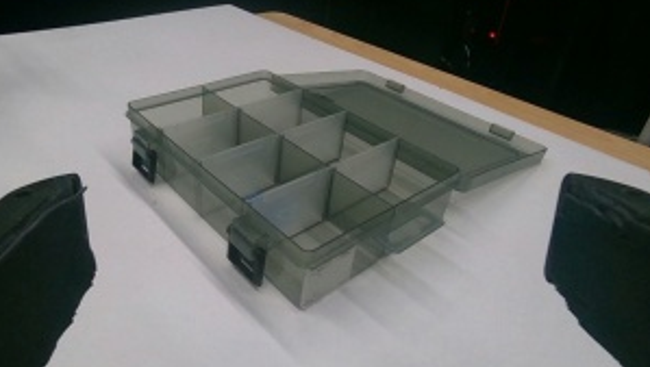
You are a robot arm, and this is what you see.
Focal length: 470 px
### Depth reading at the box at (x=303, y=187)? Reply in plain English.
27.4 cm or so.

